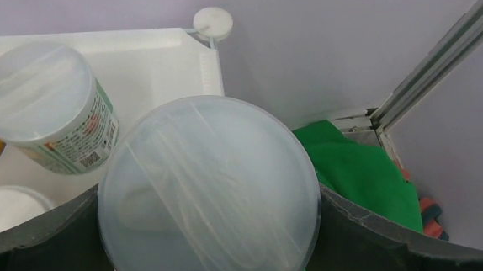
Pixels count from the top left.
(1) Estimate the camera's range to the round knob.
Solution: 29.1 centimetres
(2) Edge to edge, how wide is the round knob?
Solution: 3.5 centimetres
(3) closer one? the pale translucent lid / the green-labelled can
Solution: The pale translucent lid
